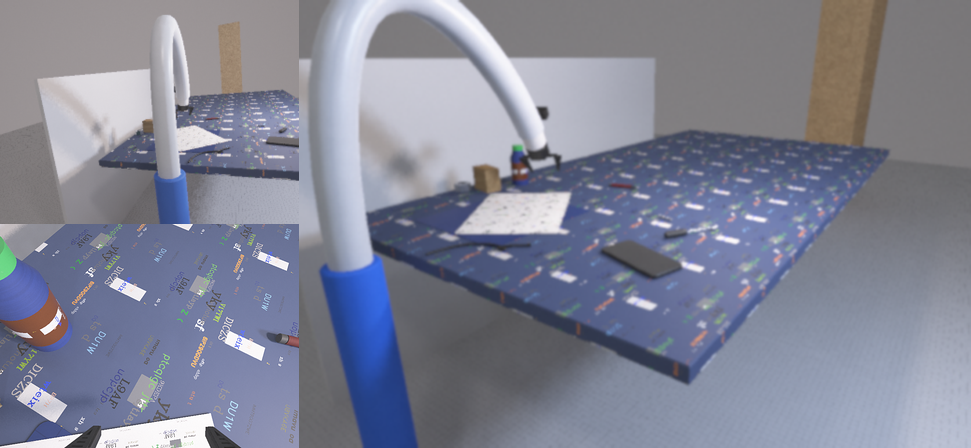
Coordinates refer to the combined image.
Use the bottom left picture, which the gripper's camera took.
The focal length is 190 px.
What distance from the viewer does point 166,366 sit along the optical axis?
0.669 feet

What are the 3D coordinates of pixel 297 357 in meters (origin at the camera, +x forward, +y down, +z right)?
(0.219, 0.024, 0.170)

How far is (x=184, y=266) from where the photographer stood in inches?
10.53

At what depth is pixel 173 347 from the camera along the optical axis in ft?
0.701

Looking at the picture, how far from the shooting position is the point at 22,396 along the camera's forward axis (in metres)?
0.181

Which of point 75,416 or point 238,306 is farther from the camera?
point 238,306

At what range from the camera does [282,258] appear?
28.8cm

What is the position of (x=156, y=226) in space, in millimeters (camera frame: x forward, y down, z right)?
(299, -171, 11)

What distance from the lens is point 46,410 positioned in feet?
0.583

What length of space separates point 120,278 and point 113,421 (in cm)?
17.1

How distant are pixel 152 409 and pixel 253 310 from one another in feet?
0.574

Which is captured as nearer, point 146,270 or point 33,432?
point 33,432

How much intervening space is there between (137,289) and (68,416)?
16.0cm

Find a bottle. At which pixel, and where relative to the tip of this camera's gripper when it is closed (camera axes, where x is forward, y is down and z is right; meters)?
(30, 305), offset (0.017, -0.082, -0.088)

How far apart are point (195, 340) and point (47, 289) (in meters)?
0.155

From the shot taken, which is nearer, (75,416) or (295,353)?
(75,416)

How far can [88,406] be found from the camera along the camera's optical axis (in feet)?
0.596

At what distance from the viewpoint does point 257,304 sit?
24.8cm
